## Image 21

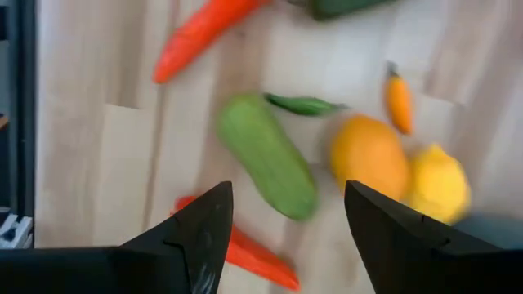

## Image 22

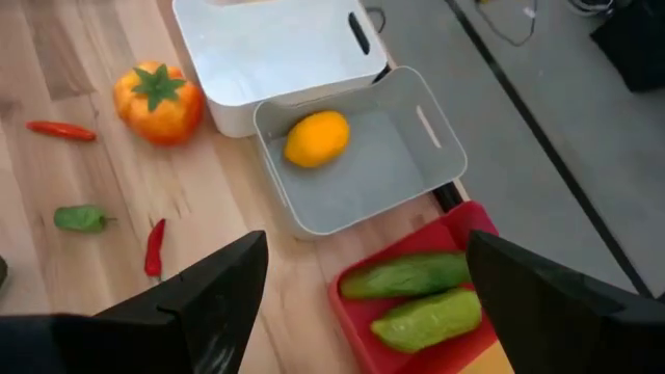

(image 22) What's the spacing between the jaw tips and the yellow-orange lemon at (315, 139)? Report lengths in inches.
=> 10.0 in
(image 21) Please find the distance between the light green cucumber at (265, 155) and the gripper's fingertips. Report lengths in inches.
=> 3.5 in
